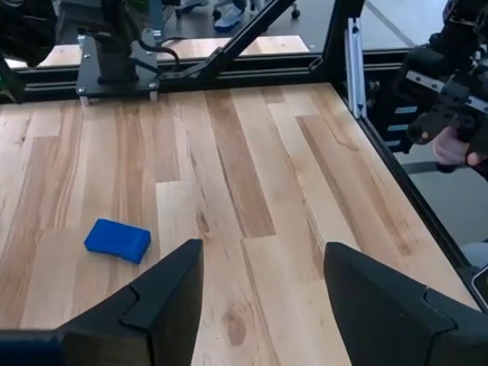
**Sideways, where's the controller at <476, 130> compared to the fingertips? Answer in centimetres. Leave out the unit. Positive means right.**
23.9

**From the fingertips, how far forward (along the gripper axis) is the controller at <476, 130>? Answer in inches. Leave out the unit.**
10.8

